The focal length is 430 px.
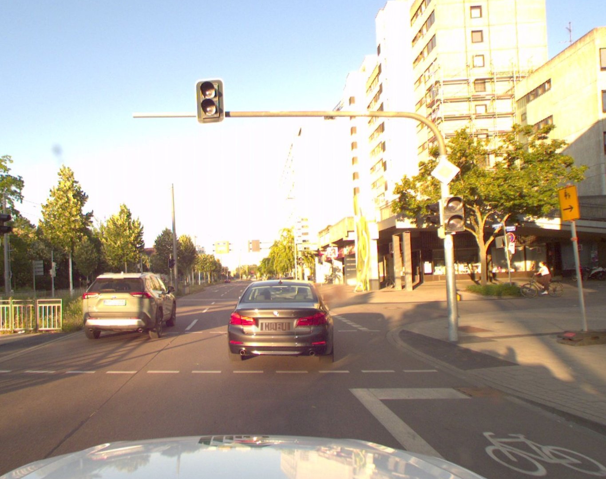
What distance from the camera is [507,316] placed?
14.1m

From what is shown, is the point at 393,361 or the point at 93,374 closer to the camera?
the point at 93,374

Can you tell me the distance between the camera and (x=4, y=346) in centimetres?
863

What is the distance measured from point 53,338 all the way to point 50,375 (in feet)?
13.9

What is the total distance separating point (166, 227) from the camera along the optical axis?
144 ft

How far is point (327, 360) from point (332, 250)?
42.1 m

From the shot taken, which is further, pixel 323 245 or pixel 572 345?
pixel 323 245

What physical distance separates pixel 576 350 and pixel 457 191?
19162 mm

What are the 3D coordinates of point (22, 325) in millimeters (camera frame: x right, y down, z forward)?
(-8162, 2443, 11193)

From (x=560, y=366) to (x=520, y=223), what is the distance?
25.7 m

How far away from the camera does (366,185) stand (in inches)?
3236

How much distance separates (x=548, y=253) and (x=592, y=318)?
1310 inches

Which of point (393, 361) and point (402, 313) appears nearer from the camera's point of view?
point (393, 361)

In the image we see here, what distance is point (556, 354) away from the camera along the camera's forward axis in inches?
313

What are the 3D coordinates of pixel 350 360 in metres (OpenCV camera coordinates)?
(0.80, 2.15, 7.84)

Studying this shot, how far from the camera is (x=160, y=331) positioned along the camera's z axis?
34.1ft

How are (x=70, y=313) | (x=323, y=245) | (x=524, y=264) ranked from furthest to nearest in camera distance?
1. (x=323, y=245)
2. (x=524, y=264)
3. (x=70, y=313)

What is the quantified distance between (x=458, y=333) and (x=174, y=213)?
100 ft

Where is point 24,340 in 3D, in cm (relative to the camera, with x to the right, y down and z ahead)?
(-685, 244, 944)

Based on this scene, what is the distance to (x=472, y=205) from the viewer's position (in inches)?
1177

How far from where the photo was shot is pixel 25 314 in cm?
1120

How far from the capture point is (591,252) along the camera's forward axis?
138ft

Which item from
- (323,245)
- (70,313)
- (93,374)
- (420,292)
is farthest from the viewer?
(323,245)
